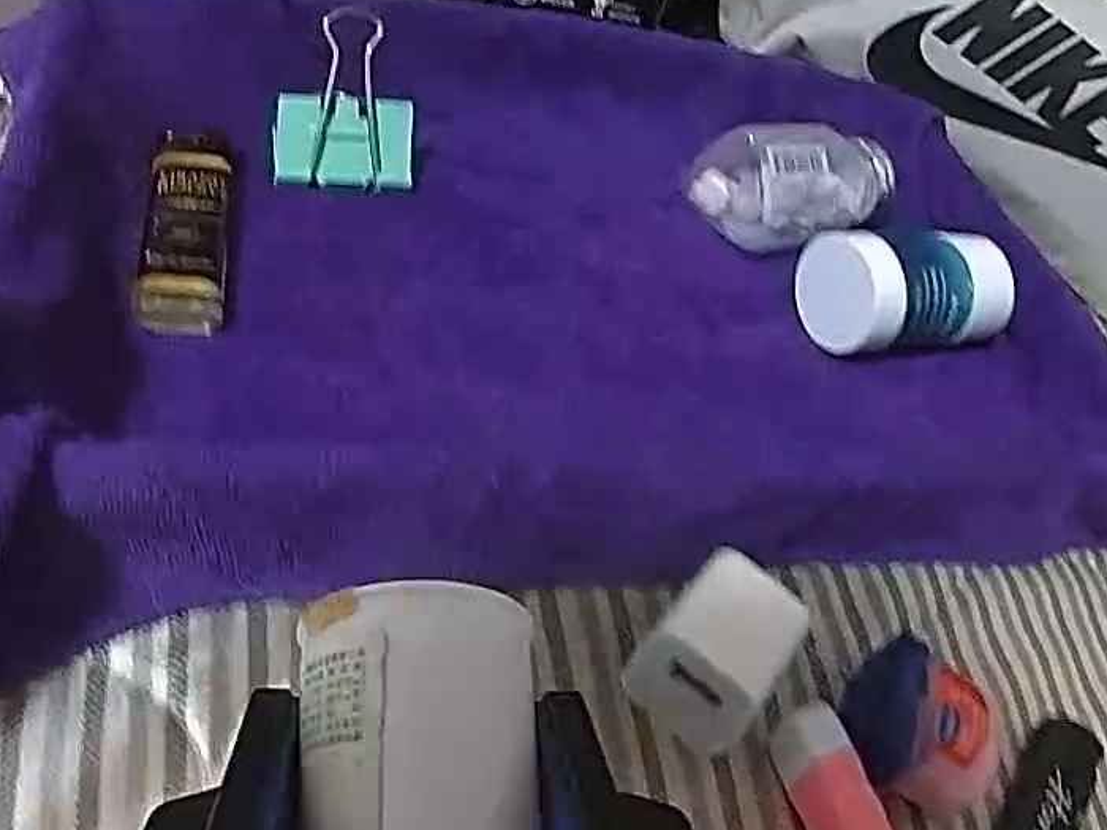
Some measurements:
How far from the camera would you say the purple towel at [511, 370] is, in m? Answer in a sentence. The purple towel at [511, 370] appears at a camera distance of 0.242m.
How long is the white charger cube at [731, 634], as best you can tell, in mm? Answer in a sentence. The actual length of the white charger cube at [731, 634] is close to 38mm.
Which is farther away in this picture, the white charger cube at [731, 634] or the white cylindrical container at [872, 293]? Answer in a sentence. Seen from the camera, of the white charger cube at [731, 634] and the white cylindrical container at [872, 293] the further one is the white cylindrical container.
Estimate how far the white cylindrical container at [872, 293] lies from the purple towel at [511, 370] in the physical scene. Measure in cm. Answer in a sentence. The purple towel at [511, 370] and the white cylindrical container at [872, 293] sit about 10.9cm from each other.
